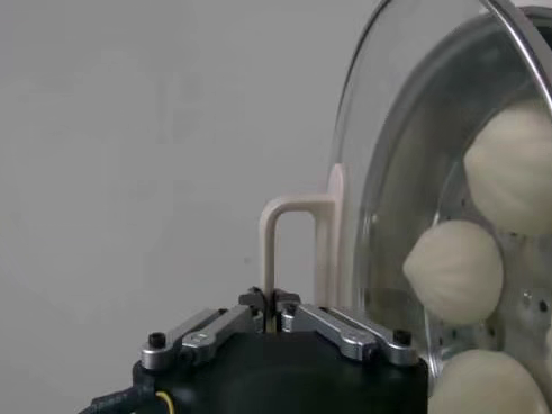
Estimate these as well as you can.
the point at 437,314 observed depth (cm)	28.0
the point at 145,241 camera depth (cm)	49.6
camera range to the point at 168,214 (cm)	49.6
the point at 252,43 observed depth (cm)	49.2
